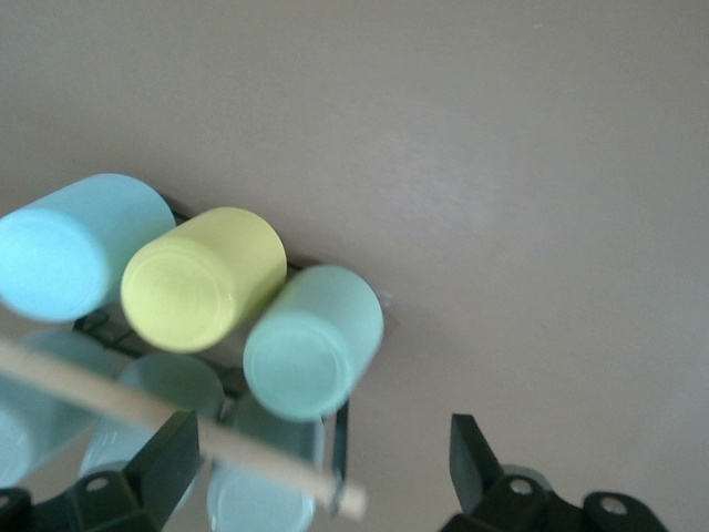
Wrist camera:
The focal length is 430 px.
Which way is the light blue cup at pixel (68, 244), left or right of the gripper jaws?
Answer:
Left.
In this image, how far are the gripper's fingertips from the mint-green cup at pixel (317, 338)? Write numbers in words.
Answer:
Two inches.
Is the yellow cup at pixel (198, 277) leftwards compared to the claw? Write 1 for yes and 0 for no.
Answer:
1
